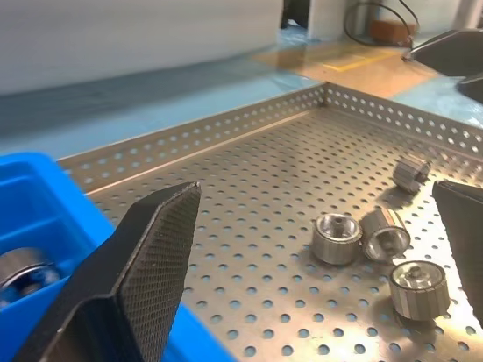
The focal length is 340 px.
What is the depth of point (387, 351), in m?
0.19
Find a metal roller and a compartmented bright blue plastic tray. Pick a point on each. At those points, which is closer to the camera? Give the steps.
Metal roller: at (336, 239), depth ≈ 24.6 cm
Compartmented bright blue plastic tray: at (67, 223), depth ≈ 20.0 cm
Depths: 20.0 < 24.6
Closer to the camera: compartmented bright blue plastic tray
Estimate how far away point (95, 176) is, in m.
0.31
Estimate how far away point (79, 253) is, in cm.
19.2
